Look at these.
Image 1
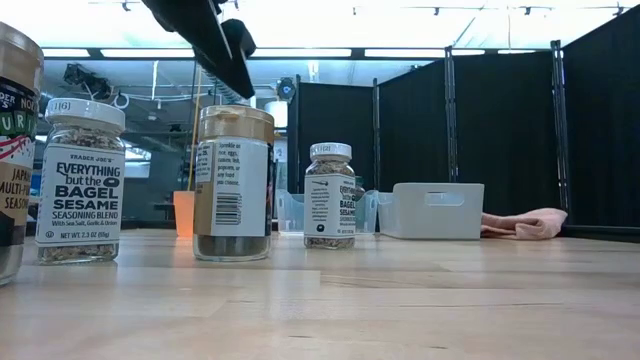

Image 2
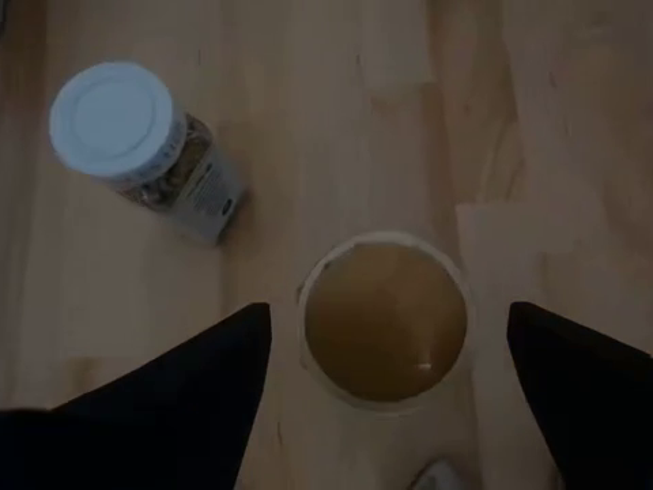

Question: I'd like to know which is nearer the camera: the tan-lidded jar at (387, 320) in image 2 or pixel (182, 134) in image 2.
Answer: the tan-lidded jar at (387, 320) in image 2

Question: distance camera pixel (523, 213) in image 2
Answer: approximately 25.5cm

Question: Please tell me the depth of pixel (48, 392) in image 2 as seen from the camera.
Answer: approximately 24.7cm

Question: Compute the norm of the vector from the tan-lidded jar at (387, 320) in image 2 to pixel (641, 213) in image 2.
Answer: approximately 20.9cm

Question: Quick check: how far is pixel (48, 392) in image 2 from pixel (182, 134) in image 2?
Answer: approximately 17.5cm

